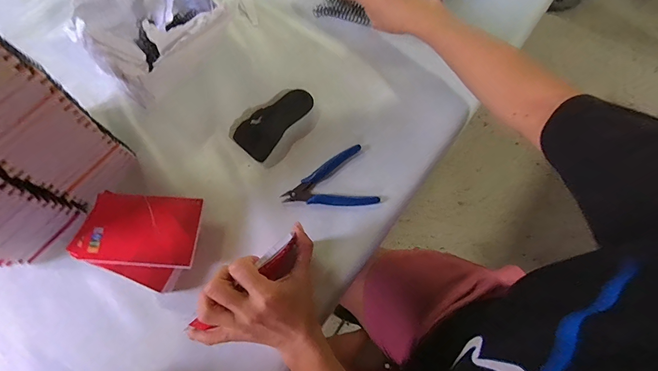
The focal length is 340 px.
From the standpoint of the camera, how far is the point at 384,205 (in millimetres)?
433

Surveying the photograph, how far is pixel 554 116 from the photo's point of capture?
0.330 metres

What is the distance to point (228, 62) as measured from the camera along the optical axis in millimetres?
530

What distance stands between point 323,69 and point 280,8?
0.447 feet

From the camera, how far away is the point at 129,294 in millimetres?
399

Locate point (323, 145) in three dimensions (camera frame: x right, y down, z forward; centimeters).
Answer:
(-0.8, -5.5, 46.6)

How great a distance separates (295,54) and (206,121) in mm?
172

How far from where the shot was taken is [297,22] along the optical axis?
0.538m

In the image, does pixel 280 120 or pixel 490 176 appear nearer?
pixel 280 120

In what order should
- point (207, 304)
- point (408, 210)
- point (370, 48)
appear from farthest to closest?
point (408, 210) → point (370, 48) → point (207, 304)

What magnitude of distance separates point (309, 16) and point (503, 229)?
1061mm

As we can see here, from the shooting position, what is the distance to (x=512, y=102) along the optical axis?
0.376 m

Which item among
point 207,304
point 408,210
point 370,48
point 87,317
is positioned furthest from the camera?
point 408,210

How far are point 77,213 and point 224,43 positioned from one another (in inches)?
12.74

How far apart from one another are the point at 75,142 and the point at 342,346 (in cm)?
56.0

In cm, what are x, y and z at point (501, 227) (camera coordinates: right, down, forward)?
(63.6, 15.5, 124.3)

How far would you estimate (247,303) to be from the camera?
1.014ft

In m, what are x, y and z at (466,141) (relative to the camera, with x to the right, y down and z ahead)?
(0.516, -0.164, 1.270)

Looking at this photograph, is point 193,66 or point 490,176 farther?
point 490,176

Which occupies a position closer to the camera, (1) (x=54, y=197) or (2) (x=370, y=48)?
(1) (x=54, y=197)

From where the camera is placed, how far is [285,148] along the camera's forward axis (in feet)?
1.534

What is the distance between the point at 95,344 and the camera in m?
0.381

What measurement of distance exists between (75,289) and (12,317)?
7.3cm
